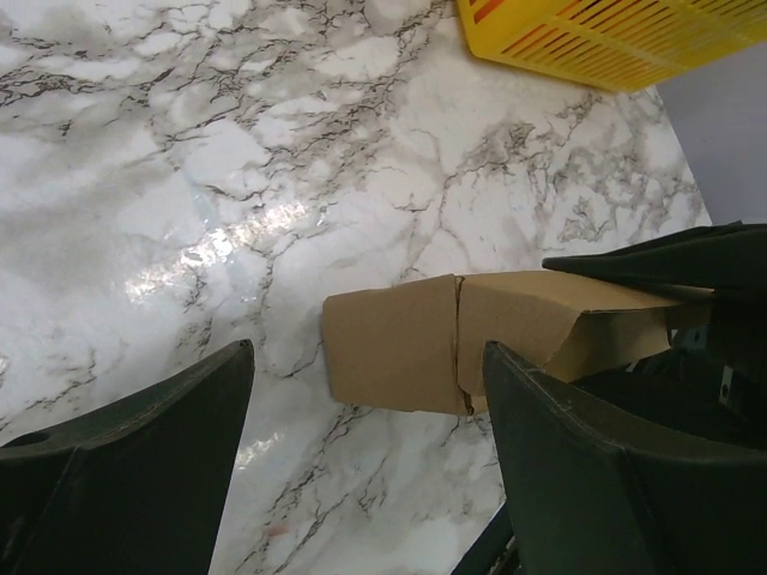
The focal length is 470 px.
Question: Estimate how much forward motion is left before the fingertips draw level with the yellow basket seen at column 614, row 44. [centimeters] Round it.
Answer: 31 centimeters.

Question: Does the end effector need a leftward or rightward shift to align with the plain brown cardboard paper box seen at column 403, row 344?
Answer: Right.

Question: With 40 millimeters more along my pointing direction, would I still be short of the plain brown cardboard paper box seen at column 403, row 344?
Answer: Nope.

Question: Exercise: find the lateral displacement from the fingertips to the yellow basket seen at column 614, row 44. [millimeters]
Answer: 187 millimeters right.

